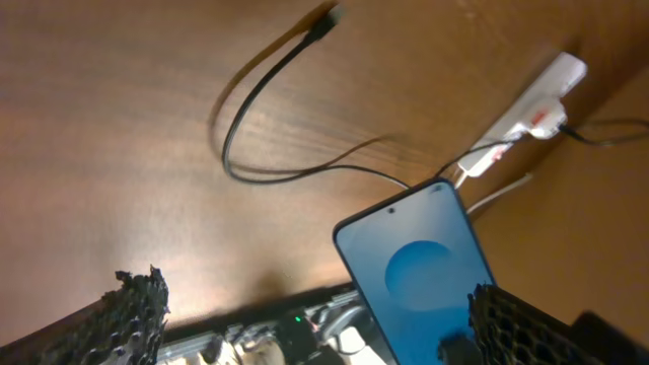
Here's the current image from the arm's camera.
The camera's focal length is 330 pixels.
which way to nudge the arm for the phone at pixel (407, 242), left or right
right

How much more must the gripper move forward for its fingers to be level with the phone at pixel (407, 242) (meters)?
0.082

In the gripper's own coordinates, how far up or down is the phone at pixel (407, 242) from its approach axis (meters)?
0.040 down

